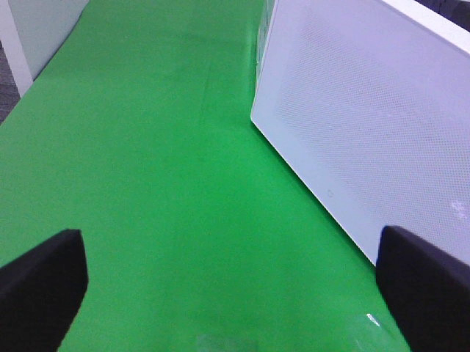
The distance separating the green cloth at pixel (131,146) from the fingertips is 0.40 metres.
